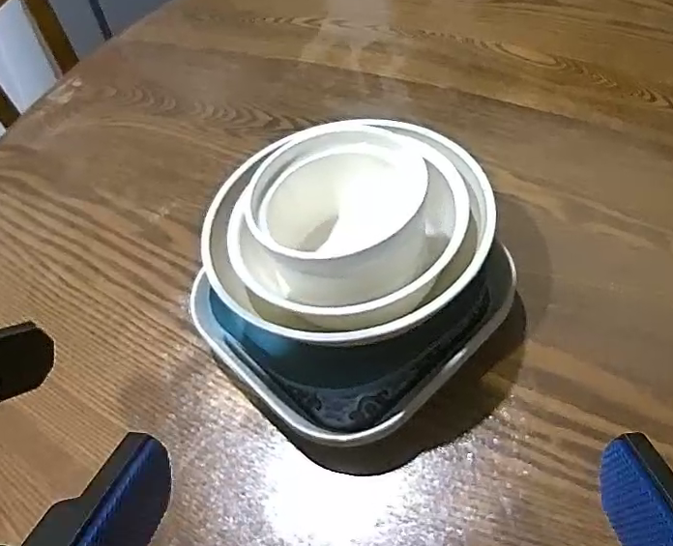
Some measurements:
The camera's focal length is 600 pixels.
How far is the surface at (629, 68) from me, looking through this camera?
Around 42.9 centimetres.
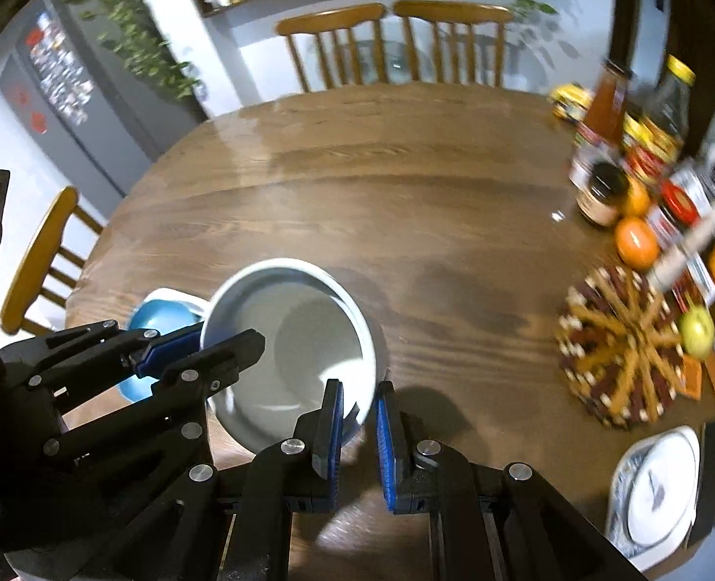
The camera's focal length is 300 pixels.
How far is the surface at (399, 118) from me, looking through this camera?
Around 45.0 centimetres.
